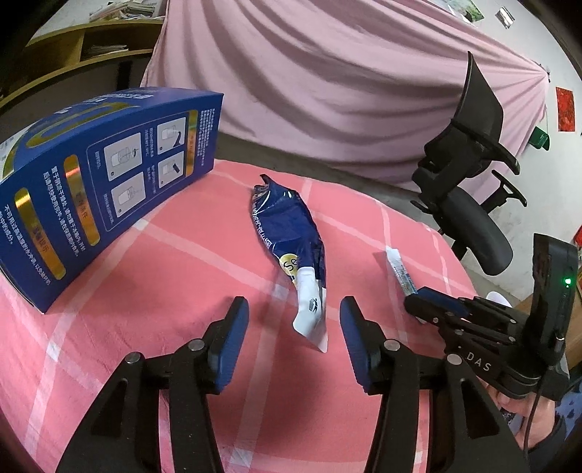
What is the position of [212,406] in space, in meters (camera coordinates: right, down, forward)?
(-0.036, 0.072, 0.077)

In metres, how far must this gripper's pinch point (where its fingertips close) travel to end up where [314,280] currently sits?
0.020

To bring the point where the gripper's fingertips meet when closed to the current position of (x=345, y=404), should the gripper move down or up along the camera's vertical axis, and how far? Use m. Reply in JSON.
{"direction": "down", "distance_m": 0.052}

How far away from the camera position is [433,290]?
0.183 meters

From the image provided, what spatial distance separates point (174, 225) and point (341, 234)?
5.86 inches

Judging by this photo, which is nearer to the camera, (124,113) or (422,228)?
(124,113)

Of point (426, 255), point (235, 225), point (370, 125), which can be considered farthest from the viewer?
point (370, 125)

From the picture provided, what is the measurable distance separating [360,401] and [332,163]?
3.118ft

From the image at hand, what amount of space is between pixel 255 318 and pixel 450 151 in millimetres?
717

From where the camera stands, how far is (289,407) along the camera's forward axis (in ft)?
0.290

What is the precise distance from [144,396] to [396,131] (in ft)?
3.428

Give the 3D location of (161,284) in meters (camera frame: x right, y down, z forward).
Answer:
(-0.072, 0.022, 0.108)

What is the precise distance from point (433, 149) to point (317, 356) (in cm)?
71.9

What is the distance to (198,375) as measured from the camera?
0.198 ft

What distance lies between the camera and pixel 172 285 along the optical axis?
11.0 centimetres

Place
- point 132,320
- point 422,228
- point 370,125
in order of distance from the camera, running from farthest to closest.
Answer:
point 370,125 > point 422,228 > point 132,320

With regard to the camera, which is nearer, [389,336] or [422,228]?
[389,336]

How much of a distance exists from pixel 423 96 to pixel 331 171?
0.591 m

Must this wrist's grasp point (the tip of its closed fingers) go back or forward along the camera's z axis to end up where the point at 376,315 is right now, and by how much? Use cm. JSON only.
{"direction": "forward", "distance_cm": 2.7}

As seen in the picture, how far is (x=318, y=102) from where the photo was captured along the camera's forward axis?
2.459 ft

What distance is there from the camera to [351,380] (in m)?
0.110

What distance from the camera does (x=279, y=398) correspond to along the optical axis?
91 millimetres

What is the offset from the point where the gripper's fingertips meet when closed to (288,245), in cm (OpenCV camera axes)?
(-0.2, -3.5, 2.2)

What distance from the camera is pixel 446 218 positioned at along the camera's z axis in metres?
0.528

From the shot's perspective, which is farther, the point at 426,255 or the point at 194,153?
the point at 426,255

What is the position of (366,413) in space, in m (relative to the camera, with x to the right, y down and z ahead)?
(0.042, 0.094, 0.095)

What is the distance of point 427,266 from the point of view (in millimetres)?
240
